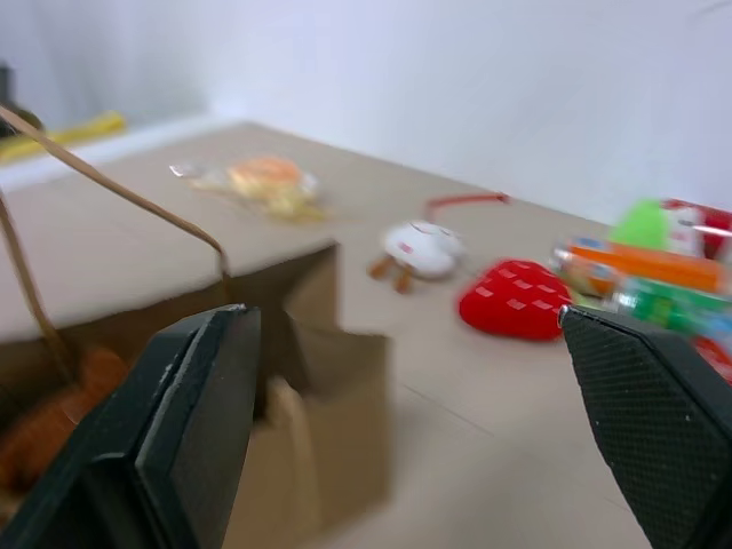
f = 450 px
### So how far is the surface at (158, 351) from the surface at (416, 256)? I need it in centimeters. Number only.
39.9

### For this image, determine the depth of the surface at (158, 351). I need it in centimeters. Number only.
6.9

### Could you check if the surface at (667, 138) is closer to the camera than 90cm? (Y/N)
Y

